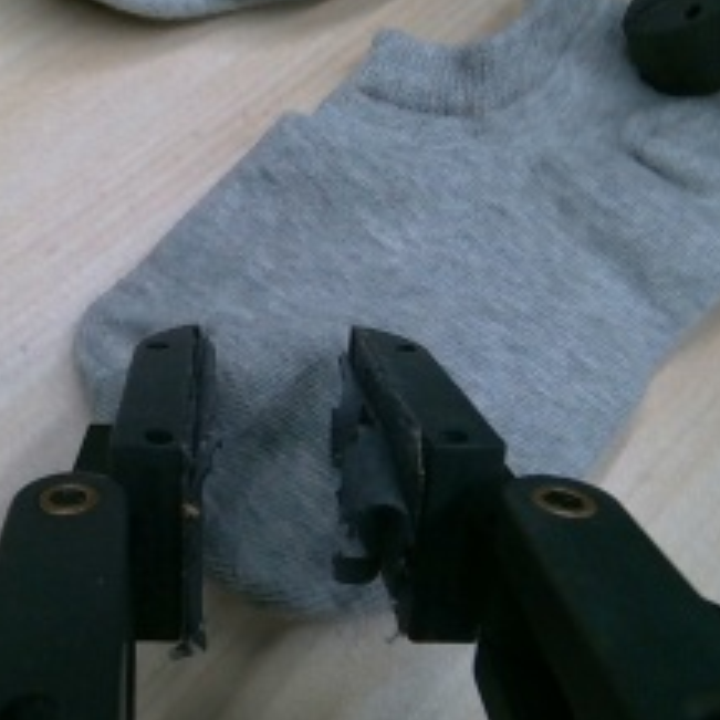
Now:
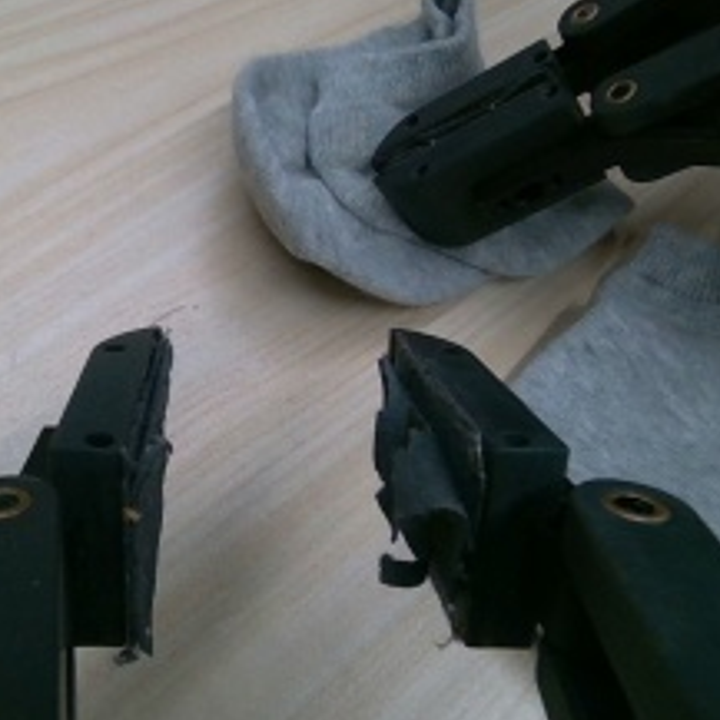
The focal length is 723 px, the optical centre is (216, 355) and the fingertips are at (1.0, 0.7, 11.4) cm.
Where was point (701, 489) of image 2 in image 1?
[389, 314]
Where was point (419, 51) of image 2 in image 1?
out of view
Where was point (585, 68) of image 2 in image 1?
out of view
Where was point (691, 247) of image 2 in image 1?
[419, 50]
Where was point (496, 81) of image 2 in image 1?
out of view
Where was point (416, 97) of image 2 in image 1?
out of view
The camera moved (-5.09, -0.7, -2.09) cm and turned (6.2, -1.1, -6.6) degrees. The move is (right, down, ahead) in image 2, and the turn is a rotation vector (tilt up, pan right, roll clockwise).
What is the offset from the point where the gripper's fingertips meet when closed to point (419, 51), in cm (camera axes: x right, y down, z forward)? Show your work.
In image 1: out of view, so can't triangulate
Depth by eye ≈ 16.9 cm
Right of the camera = (x - centre x) × depth / focal length = (419 - 216) × 16.9 / 723 = 4.7 cm
Down from the camera = (y - centre y) × depth / focal length = (51 - 355) × 16.9 / 723 = -7.1 cm
From the fingertips = (right, down, depth) - fingertips = (4.7, -7.1, 16.9) - (1.0, 0.7, 11.4) = (3.7, -7.8, 5.5) cm
Is that point where the fingertips would close? no
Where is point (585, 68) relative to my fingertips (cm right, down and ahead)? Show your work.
In image 1: out of view, so can't triangulate
Depth by eye ≈ 14.3 cm
Right of the camera ≈ 7.4 cm
Down from the camera ≈ -5.8 cm
From the fingertips = (right, down, depth) - fingertips = (7.4, -5.8, 14.3) - (1.0, 0.7, 11.4) = (6.4, -6.5, 2.9) cm
Is that point where the fingertips would close? no
